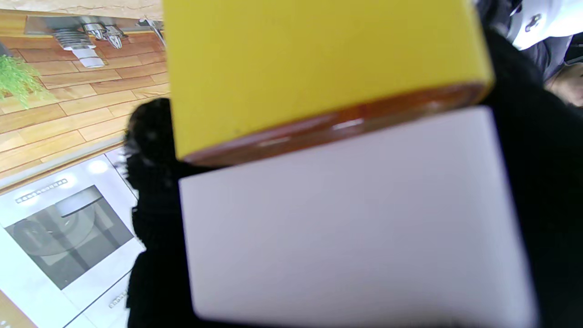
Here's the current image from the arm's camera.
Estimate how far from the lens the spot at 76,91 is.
Approx. 18.8 inches.
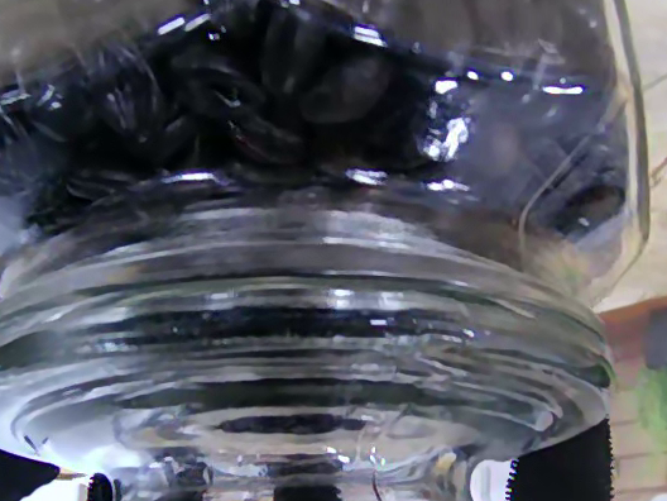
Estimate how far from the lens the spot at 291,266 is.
Approx. 2.7 inches.
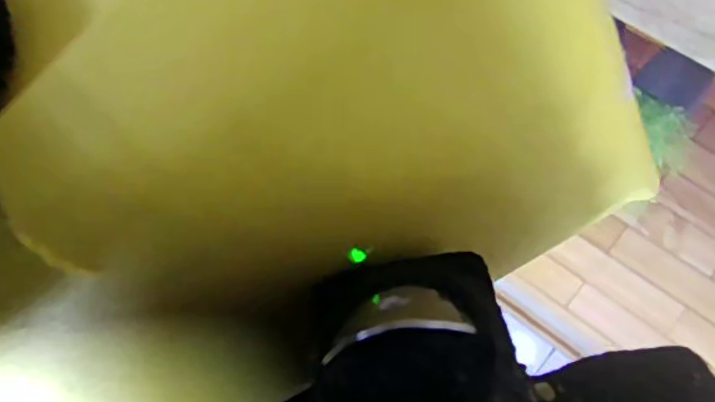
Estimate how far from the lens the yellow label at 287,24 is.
Approx. 2.9 inches.
